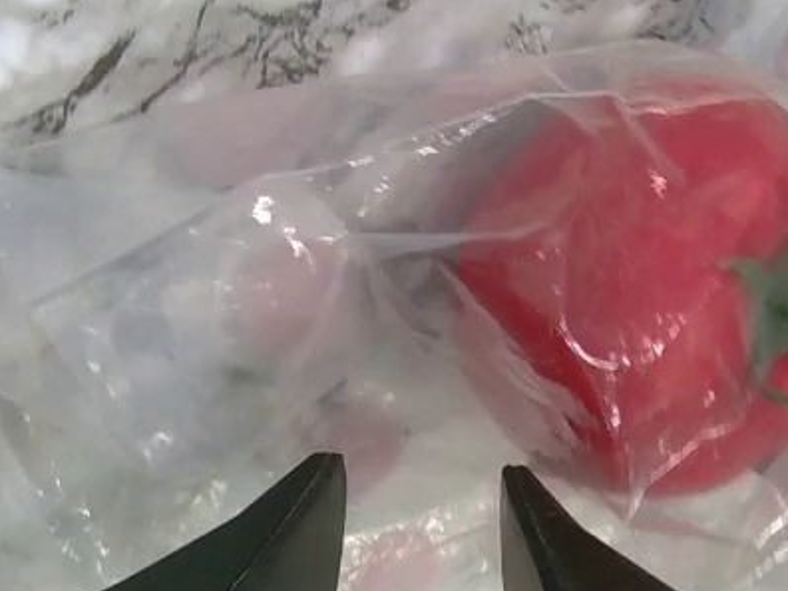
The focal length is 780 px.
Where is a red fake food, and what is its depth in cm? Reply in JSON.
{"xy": [671, 275], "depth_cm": 12.5}
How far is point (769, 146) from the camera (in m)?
0.128
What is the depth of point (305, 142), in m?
0.143
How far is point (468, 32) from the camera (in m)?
0.153
